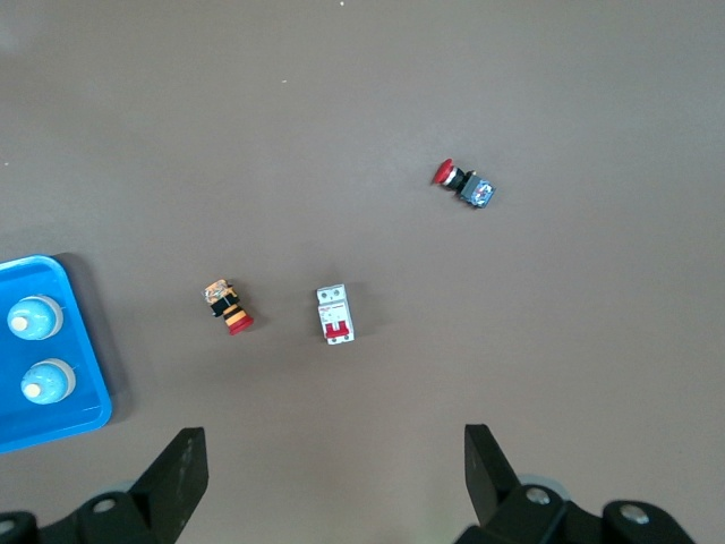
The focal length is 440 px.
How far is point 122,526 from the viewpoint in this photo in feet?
0.311

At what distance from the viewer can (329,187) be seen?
616mm

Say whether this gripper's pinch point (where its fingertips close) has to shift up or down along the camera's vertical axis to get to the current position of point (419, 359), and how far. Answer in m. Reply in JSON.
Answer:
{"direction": "down", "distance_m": 0.068}

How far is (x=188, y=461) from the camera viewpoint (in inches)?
5.23

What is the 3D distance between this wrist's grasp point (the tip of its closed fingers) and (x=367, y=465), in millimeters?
564

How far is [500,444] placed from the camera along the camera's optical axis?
672 millimetres

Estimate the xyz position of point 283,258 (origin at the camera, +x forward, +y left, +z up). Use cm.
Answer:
(62.9, 11.7, 2.1)

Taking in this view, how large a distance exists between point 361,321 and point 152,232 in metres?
0.326

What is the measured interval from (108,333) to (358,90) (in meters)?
0.504

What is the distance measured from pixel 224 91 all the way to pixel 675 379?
30.77 inches

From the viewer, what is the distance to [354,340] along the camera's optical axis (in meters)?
0.647

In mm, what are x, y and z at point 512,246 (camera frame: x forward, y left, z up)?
(629, -212, 39)

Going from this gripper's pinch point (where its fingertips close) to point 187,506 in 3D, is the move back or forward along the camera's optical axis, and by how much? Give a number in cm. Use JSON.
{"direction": "back", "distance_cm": 3.1}

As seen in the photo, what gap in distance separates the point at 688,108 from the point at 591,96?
136 millimetres

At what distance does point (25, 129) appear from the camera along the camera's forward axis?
1.972 ft

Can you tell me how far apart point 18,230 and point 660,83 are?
924 millimetres

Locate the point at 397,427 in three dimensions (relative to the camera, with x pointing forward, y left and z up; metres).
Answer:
(0.667, -0.049, -0.235)

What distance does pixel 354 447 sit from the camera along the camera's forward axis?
67.1 cm

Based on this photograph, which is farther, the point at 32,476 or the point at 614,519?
the point at 32,476

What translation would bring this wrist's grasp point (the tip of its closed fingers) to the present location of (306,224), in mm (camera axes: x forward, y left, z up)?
(459, 72, 129)

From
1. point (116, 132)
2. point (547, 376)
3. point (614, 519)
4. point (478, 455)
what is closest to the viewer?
point (614, 519)

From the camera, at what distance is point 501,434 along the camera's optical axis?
2.197 ft

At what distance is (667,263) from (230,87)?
671mm

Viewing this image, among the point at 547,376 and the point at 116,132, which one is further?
the point at 547,376

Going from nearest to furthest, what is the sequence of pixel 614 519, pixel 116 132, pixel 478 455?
1. pixel 614 519
2. pixel 478 455
3. pixel 116 132

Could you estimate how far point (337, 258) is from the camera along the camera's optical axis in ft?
2.066
